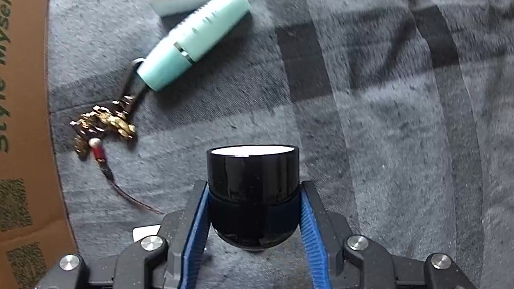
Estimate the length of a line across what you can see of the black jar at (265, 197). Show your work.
Physical size ≈ 3.3 cm
Edges: (213, 199), (300, 196)
Apparent size = √((300 - 213)² + (199 - 196)²) = 87 px
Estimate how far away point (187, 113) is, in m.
0.186
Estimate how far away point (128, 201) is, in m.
0.180
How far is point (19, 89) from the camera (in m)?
0.156
